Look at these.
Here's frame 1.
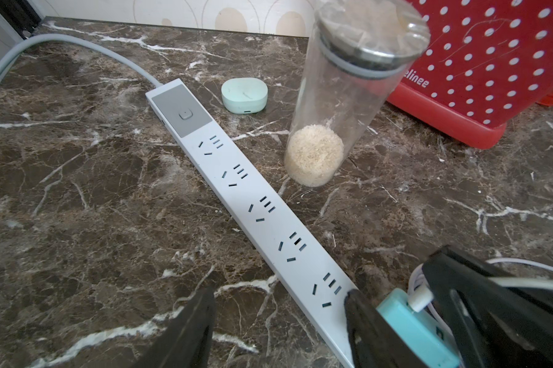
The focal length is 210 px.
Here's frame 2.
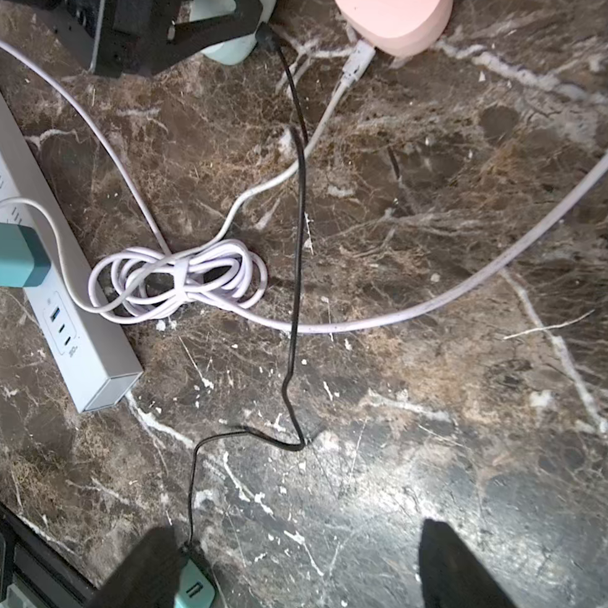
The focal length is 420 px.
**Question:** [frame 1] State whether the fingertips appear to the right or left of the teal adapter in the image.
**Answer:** left

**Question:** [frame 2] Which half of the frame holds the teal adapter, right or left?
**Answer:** left

